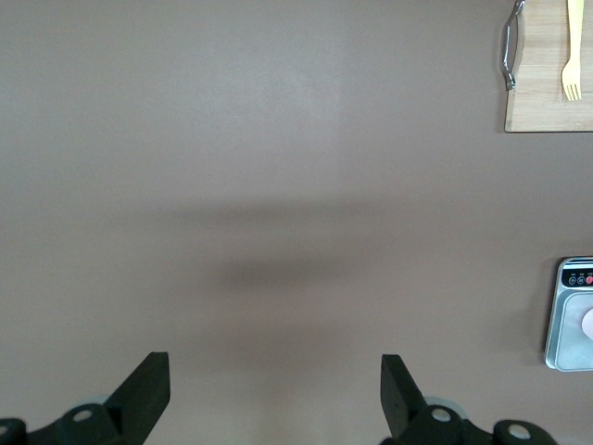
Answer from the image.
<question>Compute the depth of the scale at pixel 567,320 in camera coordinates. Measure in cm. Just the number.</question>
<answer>58.9</answer>
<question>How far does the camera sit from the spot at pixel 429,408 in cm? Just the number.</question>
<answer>10.8</answer>
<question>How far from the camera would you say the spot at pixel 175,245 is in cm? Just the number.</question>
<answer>54.5</answer>
